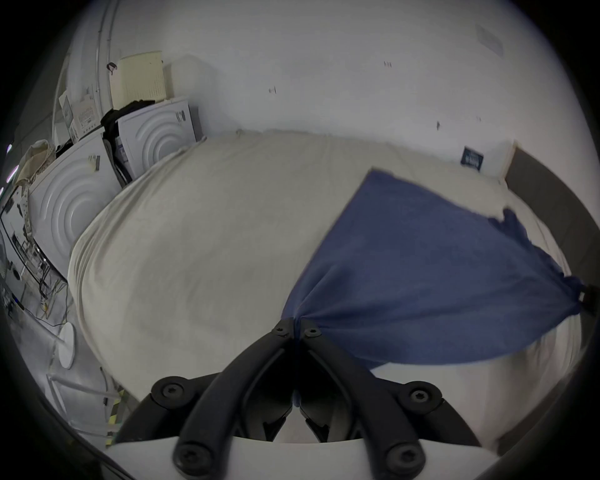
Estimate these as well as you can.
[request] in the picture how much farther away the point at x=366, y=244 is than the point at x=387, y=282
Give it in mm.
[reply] 45 mm
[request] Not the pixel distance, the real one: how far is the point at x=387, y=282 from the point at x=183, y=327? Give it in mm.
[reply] 268 mm
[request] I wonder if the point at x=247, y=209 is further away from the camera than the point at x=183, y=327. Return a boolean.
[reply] true
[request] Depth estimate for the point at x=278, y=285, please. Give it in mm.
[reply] 218 mm
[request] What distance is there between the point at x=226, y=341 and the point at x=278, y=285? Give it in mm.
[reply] 93 mm
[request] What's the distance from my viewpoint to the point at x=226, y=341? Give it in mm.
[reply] 168 mm
